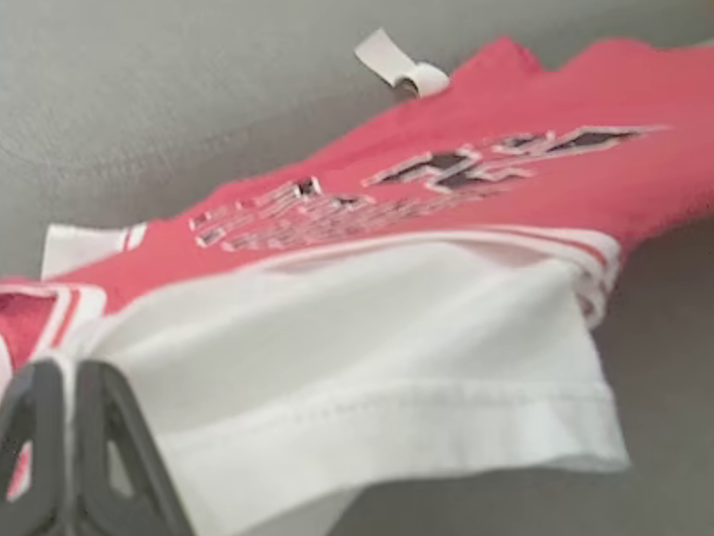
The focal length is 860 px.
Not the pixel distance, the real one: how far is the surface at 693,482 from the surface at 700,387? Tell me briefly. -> From the surface at 693,482 to the surface at 700,387 it is 37 millimetres.
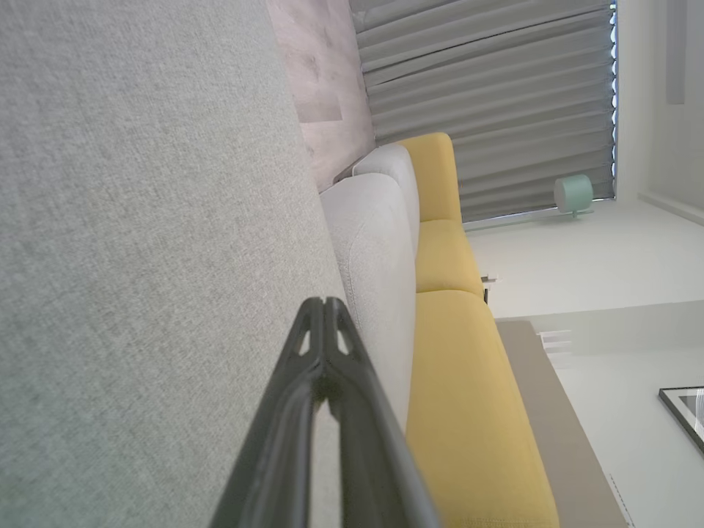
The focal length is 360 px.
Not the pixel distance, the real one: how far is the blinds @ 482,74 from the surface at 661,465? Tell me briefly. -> From the blinds @ 482,74 to the surface at 661,465 it is 3040 millimetres.
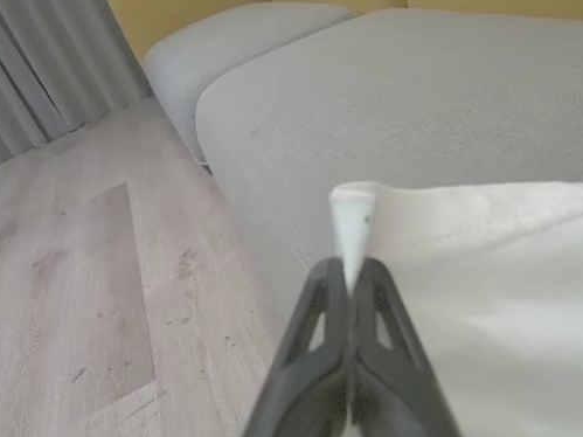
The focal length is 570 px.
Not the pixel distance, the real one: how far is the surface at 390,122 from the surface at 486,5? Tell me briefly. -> From the surface at 390,122 to the surface at 486,5 it is 583 millimetres.
